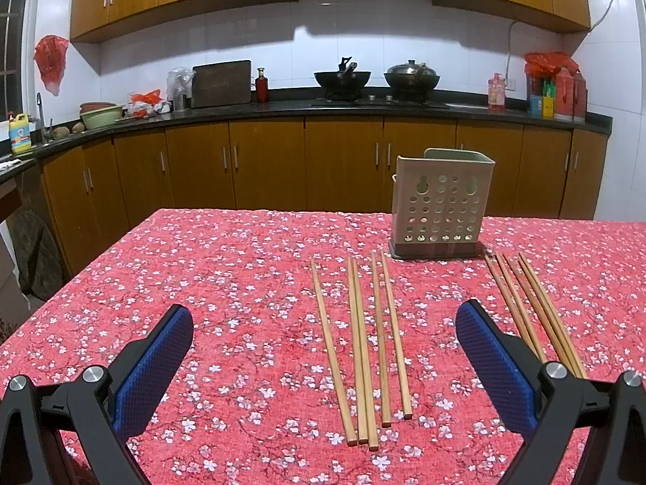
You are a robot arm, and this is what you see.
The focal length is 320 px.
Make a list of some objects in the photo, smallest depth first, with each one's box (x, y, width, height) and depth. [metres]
- wooden chopstick: [352, 259, 27, 192]; 0.183 m
- wooden chopstick: [311, 259, 47, 187]; 0.188 m
- wooden chopstick: [347, 257, 21, 187]; 0.235 m
- wooden chopstick: [519, 252, 68, 127]; 0.282 m
- beige plastic utensil holder: [389, 148, 106, 110]; 0.396 m
- pink bottle: [573, 70, 15, 51]; 1.483 m
- pink bottle: [554, 67, 21, 54]; 1.538 m
- red plastic bag: [524, 52, 55, 27]; 1.597 m
- pink bottle: [488, 73, 17, 37]; 1.769 m
- red bottle: [255, 68, 14, 35]; 1.865 m
- dark cutting board: [191, 60, 60, 48]; 1.881 m

